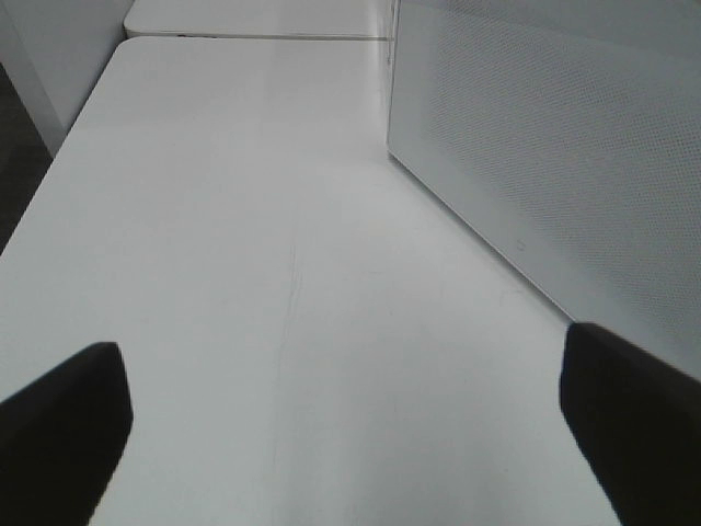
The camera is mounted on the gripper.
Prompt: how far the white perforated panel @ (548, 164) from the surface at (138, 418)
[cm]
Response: approximately 33.1 cm

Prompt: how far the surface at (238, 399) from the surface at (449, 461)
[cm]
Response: approximately 15.1 cm

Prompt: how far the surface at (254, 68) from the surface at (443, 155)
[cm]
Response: approximately 30.5 cm

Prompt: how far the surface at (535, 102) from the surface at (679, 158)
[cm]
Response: approximately 9.7 cm

